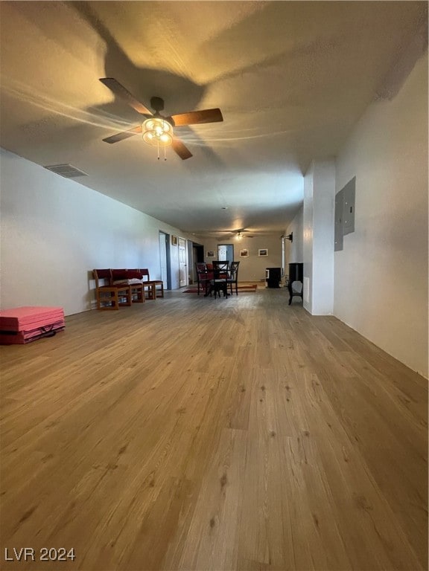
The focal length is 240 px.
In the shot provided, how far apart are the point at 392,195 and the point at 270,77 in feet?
4.78

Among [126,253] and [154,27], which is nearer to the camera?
[154,27]

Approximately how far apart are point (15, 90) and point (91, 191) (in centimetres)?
304

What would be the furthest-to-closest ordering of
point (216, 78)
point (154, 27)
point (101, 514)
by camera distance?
point (216, 78) → point (154, 27) → point (101, 514)

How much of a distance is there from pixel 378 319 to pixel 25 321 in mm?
3829

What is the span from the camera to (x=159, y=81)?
2.12 meters

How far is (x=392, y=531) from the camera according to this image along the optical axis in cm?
75

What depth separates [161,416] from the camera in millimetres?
1378

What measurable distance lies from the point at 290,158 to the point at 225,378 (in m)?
3.47

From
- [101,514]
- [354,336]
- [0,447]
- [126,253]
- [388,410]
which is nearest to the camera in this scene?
[101,514]

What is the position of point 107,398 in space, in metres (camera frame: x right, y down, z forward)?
(-0.70, 0.74, 1.60)

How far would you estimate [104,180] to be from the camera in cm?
462

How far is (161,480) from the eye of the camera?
3.13 feet

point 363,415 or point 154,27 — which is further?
point 154,27

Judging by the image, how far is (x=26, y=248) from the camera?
368 cm

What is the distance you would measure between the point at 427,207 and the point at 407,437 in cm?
148

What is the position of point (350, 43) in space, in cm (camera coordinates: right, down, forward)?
(99, -177, 179)

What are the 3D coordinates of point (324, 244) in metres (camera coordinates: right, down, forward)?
(1.75, -0.66, 3.89)

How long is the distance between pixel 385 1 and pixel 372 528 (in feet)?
8.77

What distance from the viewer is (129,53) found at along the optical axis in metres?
1.85

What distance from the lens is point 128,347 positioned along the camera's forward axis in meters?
2.63

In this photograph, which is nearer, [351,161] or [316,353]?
[316,353]

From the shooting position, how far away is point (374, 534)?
0.74 m
